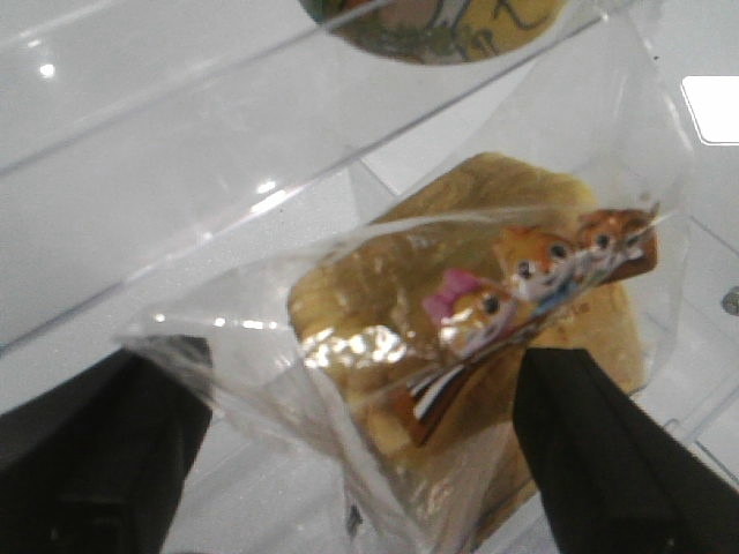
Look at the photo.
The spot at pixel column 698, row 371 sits 0.287 m from the camera.
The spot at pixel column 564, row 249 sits 0.115 m from the camera.
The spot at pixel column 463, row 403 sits 0.108 m from the camera.
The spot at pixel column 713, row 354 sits 0.291 m from the camera.
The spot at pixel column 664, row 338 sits 0.297 m from the camera.
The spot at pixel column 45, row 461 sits 0.071 m from the camera.
